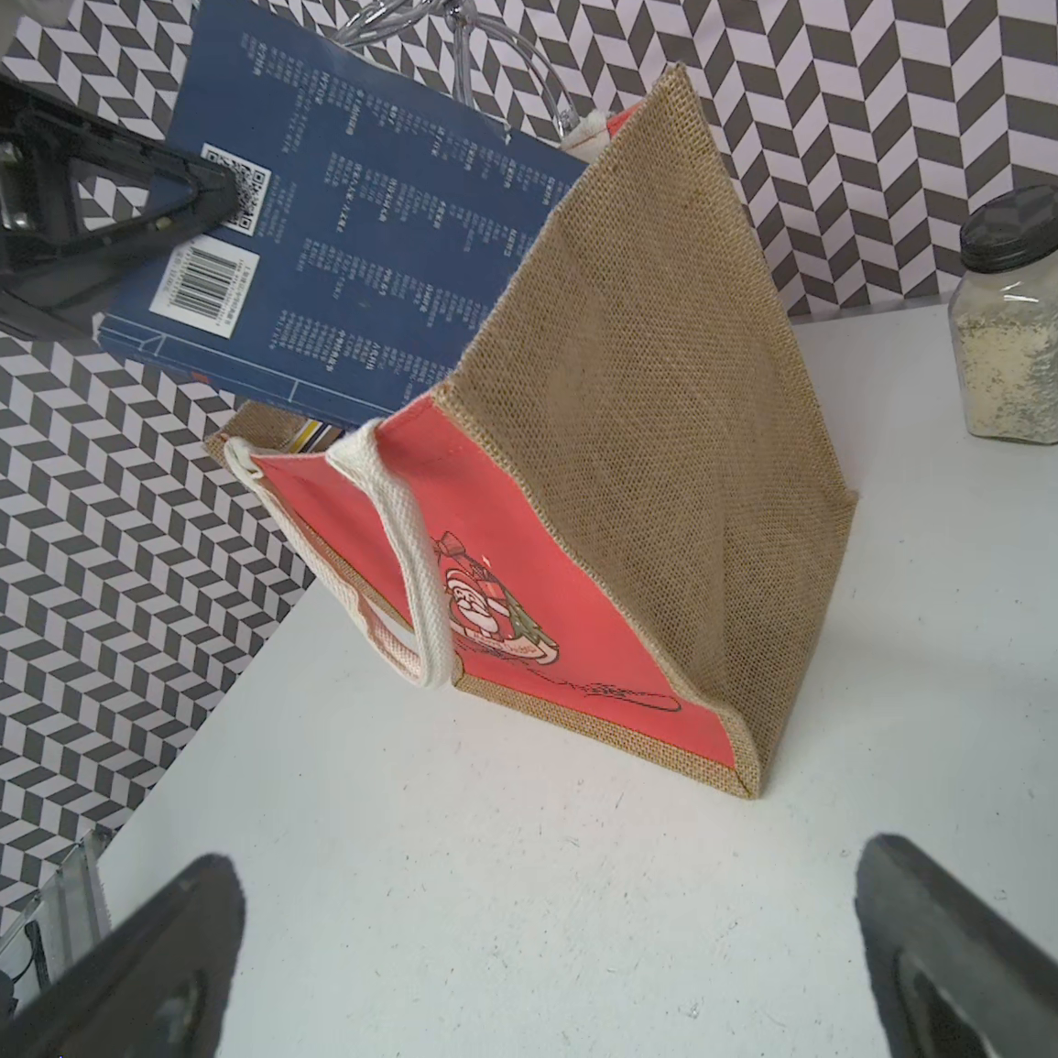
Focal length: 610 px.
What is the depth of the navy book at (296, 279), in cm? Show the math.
Actual size: about 15.0 cm
Edge pixels: (241, 395), (396, 74)
Size in pixels = sqrt((396 - 241)^2 + (395 - 74)^2) = 356 px
Distance from the camera = focal length * actual size / size in pixels = 610 * 15.0 / 356 = 25.7 cm
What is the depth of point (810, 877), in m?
0.263
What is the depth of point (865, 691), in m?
0.299
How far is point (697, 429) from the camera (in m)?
0.257
